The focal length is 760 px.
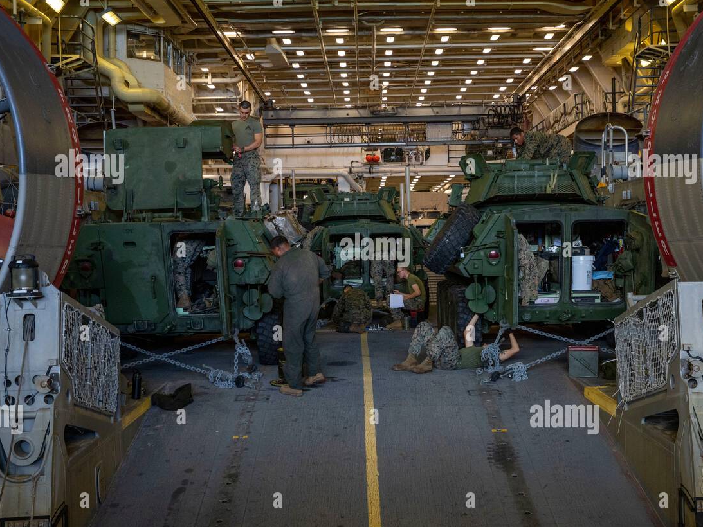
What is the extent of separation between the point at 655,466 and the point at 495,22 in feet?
47.4

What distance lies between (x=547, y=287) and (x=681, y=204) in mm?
3714

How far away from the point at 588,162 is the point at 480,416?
4.34 m

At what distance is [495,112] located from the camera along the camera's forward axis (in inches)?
1035

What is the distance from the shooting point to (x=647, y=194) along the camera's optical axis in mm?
5758

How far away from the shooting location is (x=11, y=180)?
9168 mm

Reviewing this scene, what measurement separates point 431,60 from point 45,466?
19019mm

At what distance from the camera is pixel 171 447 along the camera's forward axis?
5.92m

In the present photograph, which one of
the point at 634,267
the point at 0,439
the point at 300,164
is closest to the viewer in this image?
the point at 0,439

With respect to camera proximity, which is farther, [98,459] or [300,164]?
[300,164]

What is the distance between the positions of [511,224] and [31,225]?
467 centimetres

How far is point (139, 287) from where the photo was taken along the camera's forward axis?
820 cm

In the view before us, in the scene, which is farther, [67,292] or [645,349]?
[67,292]

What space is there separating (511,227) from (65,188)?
439 cm

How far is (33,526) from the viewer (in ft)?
13.7

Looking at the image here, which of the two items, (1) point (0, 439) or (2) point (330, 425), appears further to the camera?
(2) point (330, 425)

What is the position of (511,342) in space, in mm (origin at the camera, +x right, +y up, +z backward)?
(1798, -888, -8501)

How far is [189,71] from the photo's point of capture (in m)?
20.1

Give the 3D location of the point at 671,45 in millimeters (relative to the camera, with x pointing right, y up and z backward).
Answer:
(5914, 4020, -13955)

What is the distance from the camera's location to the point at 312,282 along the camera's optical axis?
24.1 ft

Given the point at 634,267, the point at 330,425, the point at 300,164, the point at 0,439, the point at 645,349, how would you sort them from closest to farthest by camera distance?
the point at 0,439
the point at 645,349
the point at 330,425
the point at 634,267
the point at 300,164

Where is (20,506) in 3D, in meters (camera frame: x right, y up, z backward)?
(-1.81, -1.33, -4.20)

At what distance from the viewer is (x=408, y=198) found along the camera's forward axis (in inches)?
562
